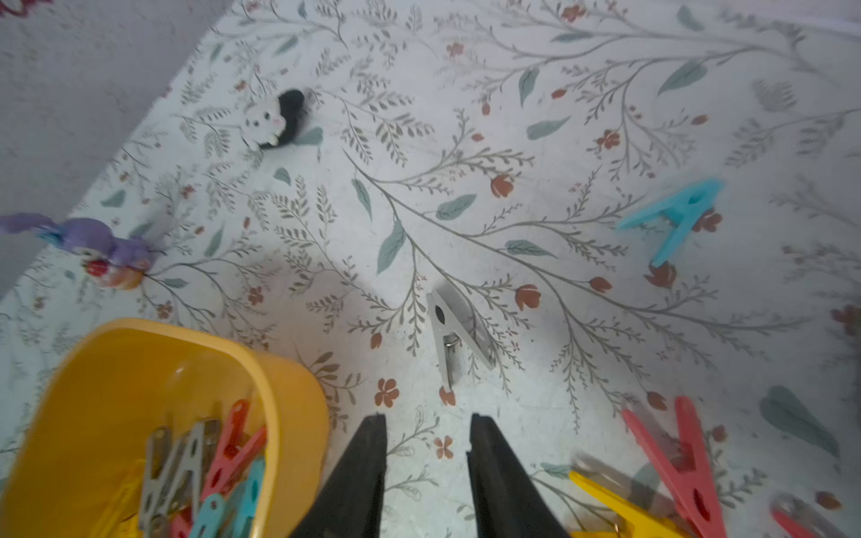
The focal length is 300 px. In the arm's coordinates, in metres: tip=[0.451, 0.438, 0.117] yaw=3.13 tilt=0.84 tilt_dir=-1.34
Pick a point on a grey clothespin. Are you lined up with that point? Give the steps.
Grey clothespin: at (454, 335)
Spot straight below the gripper: (466, 410)
Offset right in the picture ≈ -0.006 m
Offset up in the picture ≈ 0.041 m
Picture right, in the arm's axes = (cos(yaw), sin(yaw)) = (cos(3.13), sin(3.13)) = (-1.000, 0.012)
Picture up, in the arm's axes = (-sin(yaw), cos(yaw)) = (-0.012, -1.000)
Move = offset right × picture right + offset up × picture up = -0.006 × (-1.000, 0.012) + 0.041 × (-0.012, -1.000) = (0.006, -0.041) m
Goal = tip + move = (0.451, 0.438) + (0.006, -0.041) = (0.457, 0.397) m
Distance to move = √(0.006² + (-0.041)²) = 0.041 m
Lined up (within 0.02 m)? 0.041 ≥ 0.02, so no
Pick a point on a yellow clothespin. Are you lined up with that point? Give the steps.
Yellow clothespin: at (619, 508)
Spot straight below the gripper: (466, 410)
Offset right in the picture ≈ 0.071 m
Offset up in the picture ≈ -0.036 m
Picture right, in the arm's axes = (cos(yaw), sin(yaw)) = (cos(3.13), sin(3.13)) = (-1.000, 0.012)
Picture up, in the arm's axes = (-sin(yaw), cos(yaw)) = (-0.012, -1.000)
Move = offset right × picture right + offset up × picture up = 0.071 × (-1.000, 0.012) + (-0.036) × (-0.012, -1.000) = (-0.071, 0.037) m
Goal = tip + move = (0.451, 0.438) + (-0.071, 0.037) = (0.380, 0.475) m
Distance to move = √((-0.071)² + 0.037²) = 0.080 m
Lined up (within 0.02 m)? 0.080 ≥ 0.02, so no
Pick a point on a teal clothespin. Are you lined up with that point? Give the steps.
Teal clothespin: at (675, 219)
Spot straight below the gripper: (466, 410)
Offset right in the picture ≈ 0.123 m
Offset up in the picture ≈ 0.098 m
Picture right, in the arm's axes = (cos(yaw), sin(yaw)) = (cos(3.13), sin(3.13)) = (-1.000, 0.012)
Picture up, in the arm's axes = (-sin(yaw), cos(yaw)) = (-0.012, -1.000)
Move = offset right × picture right + offset up × picture up = 0.123 × (-1.000, 0.012) + 0.098 × (-0.012, -1.000) = (-0.124, -0.097) m
Goal = tip + move = (0.451, 0.438) + (-0.124, -0.097) = (0.327, 0.341) m
Distance to move = √((-0.124)² + (-0.097)²) = 0.157 m
Lined up (within 0.02 m)? 0.157 ≥ 0.02, so no
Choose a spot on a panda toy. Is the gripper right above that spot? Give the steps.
Panda toy: at (272, 119)
Spot straight below the gripper: (466, 410)
Offset right in the picture ≈ -0.150 m
Offset up in the picture ≈ 0.204 m
Picture right, in the arm's axes = (cos(yaw), sin(yaw)) = (cos(3.13), sin(3.13)) = (-1.000, 0.012)
Picture up, in the arm's axes = (-sin(yaw), cos(yaw)) = (-0.012, -1.000)
Move = offset right × picture right + offset up × picture up = -0.150 × (-1.000, 0.012) + 0.204 × (-0.012, -1.000) = (0.148, -0.206) m
Goal = tip + move = (0.451, 0.438) + (0.148, -0.206) = (0.599, 0.232) m
Distance to move = √(0.148² + (-0.206)²) = 0.254 m
Lined up (within 0.02 m)? 0.254 ≥ 0.02, so no
